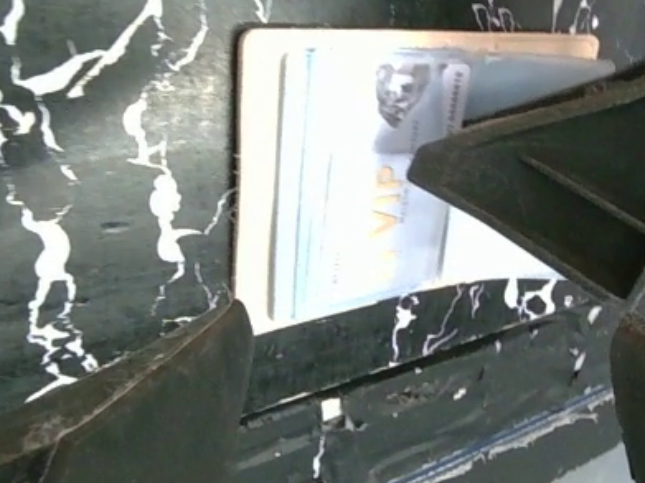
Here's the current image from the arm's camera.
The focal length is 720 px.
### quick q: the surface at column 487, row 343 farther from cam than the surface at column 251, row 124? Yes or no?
Yes.

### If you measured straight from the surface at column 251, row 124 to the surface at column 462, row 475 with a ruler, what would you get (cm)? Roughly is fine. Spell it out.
Twenty-three centimetres.

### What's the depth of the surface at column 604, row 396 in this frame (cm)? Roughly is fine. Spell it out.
Forty-one centimetres.

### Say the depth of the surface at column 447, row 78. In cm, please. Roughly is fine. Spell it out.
Twenty-five centimetres.

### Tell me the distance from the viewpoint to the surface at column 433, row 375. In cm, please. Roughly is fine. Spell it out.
Thirty-three centimetres.

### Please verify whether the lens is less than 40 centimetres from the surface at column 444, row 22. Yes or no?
Yes.

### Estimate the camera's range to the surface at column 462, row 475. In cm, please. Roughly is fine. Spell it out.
Thirty-seven centimetres.

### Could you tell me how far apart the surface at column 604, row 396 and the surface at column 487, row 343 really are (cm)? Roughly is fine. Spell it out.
Thirteen centimetres.

